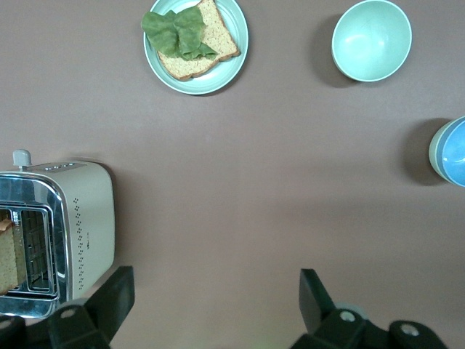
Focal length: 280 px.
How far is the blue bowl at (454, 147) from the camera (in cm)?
51.6
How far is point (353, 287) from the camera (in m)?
0.61
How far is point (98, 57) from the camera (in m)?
0.56
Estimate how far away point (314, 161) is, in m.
0.57
